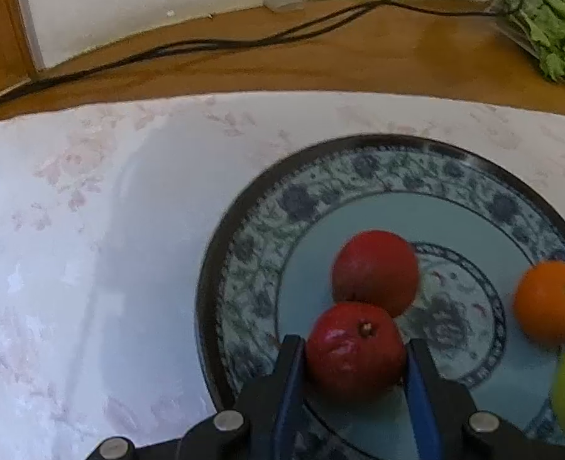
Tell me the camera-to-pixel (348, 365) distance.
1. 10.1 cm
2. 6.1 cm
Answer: 1. 10.1 cm
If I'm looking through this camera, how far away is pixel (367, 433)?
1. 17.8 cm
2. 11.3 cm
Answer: 2. 11.3 cm
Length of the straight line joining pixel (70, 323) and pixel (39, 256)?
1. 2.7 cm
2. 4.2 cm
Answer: 2. 4.2 cm
